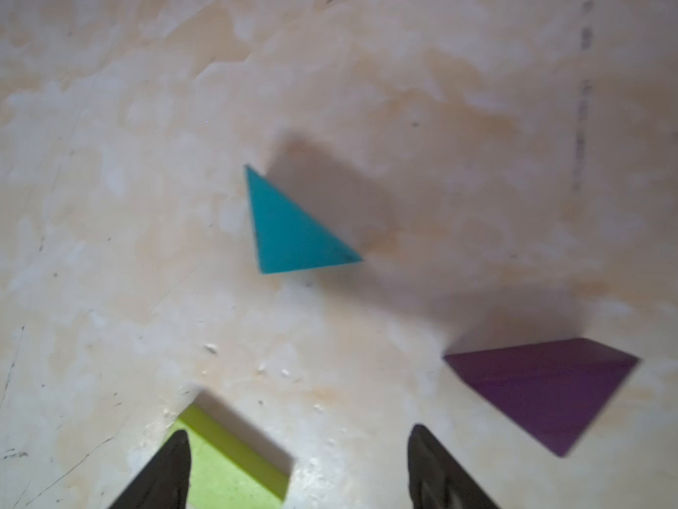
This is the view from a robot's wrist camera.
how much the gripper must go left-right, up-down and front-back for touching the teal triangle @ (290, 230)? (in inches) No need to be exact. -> left by 0 in, up by 2 in, forward by 2 in
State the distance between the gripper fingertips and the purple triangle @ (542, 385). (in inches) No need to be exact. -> 4 in
